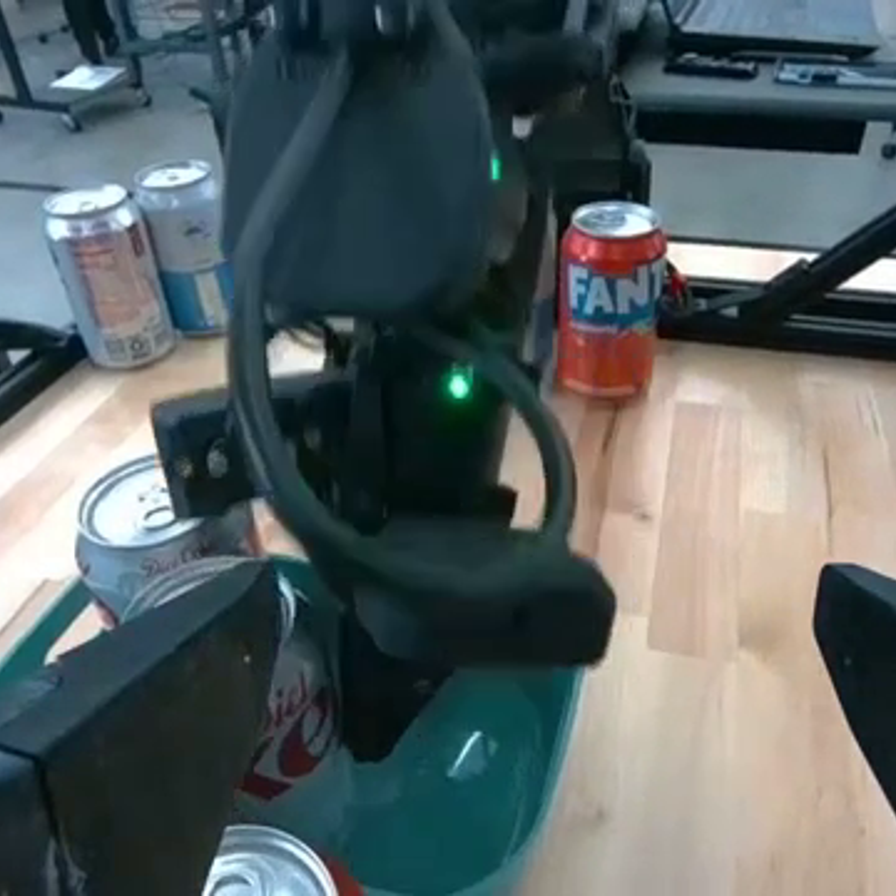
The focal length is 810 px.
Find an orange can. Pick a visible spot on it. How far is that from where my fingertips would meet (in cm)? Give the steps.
Where the fingertips would meet: pixel (554, 597), depth ≈ 11.0 cm
Orange can: pixel (613, 245), depth ≈ 47.9 cm
Forward = object depth - fingertip depth = 47.9 - 11.0 = 36.9 cm
Right of the fingertips ≈ 6.9 cm
Down from the fingertips ≈ -14.5 cm
Straight-line distance = √(forward² + right² + down²) = √(36.9² + 6.9² + (-14.5)²) = 40.2 cm
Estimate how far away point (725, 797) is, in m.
0.327
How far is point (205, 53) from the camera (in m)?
4.703
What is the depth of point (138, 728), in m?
0.070
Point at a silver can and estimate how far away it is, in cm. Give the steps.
Pixel: (93, 227)
Edge pixels: (81, 191), (140, 365)
Apparent size = √((140 - 81)² + (365 - 191)²) = 184 px
True size ≈ 12.6 cm
Distance = focal length · true size / apparent size = 810 · 12.6 / 184 = 55.5 cm
